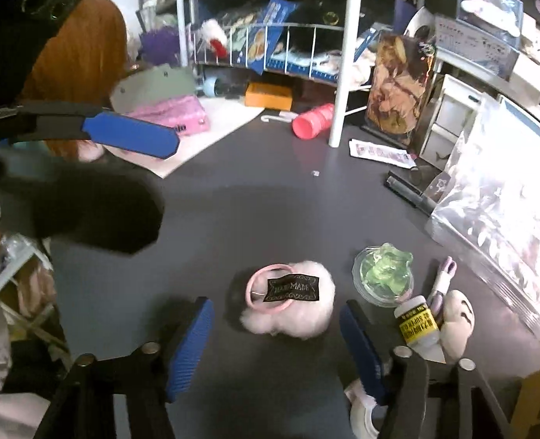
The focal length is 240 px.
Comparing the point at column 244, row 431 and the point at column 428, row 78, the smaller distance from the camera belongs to the point at column 244, row 431.
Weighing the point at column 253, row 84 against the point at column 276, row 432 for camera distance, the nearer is the point at column 276, row 432.
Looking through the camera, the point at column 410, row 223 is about eighteen centimetres away.
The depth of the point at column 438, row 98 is twenty-one centimetres.
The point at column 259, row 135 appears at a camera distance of twenty-nine centimetres.
